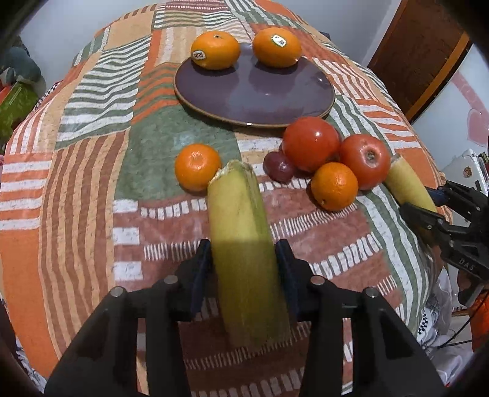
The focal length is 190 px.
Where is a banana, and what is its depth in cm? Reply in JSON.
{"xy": [240, 231], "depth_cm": 9.8}
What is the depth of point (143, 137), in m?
0.155
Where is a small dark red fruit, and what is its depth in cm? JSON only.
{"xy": [279, 166], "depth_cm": 14.1}
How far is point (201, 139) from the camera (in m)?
0.157
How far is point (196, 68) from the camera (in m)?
0.194
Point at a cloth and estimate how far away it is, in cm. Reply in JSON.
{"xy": [91, 183], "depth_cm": 12.4}
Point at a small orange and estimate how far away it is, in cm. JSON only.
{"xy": [334, 186], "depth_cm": 12.2}
